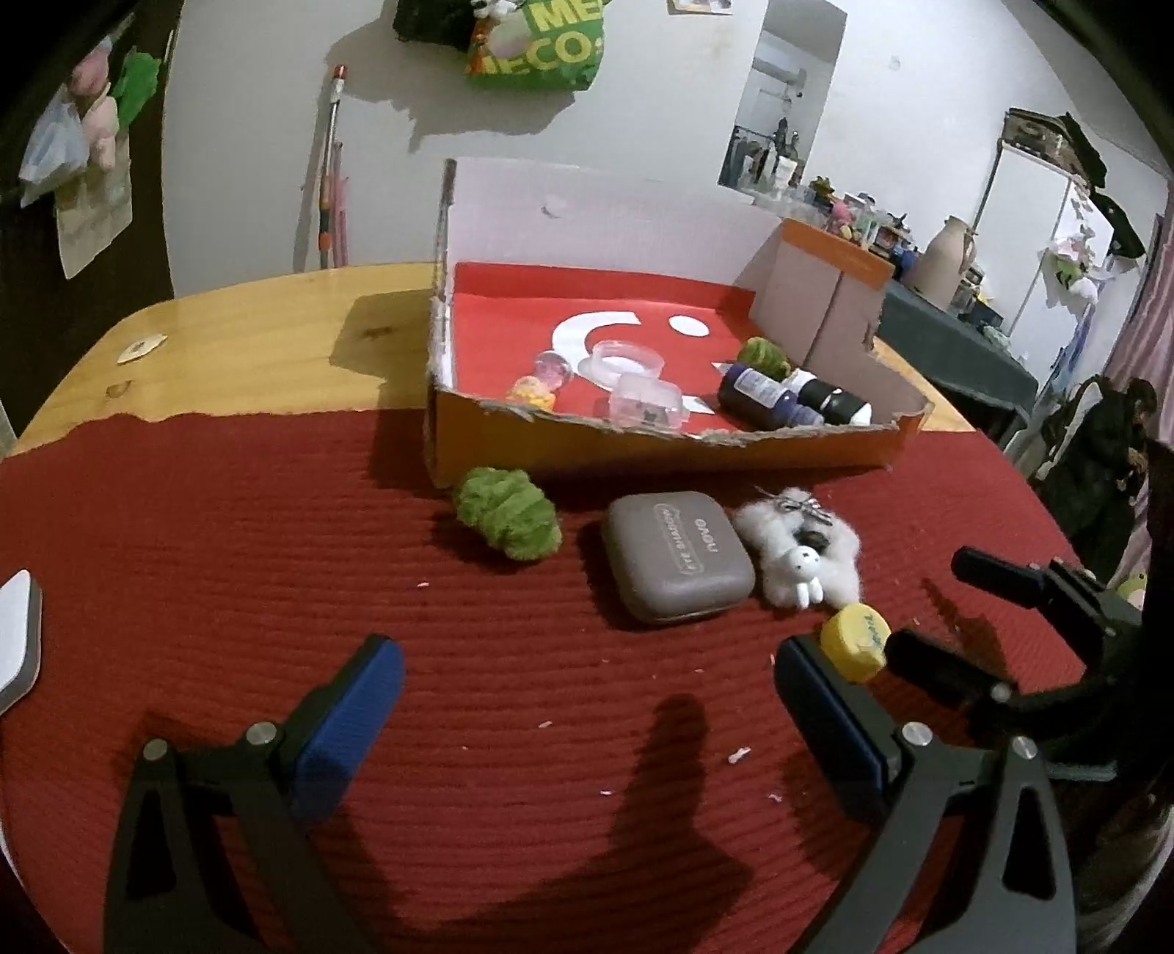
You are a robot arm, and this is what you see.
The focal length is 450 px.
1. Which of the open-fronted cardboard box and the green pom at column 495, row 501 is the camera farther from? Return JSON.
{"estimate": "open-fronted cardboard box"}
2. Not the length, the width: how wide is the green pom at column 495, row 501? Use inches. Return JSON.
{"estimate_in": 1}
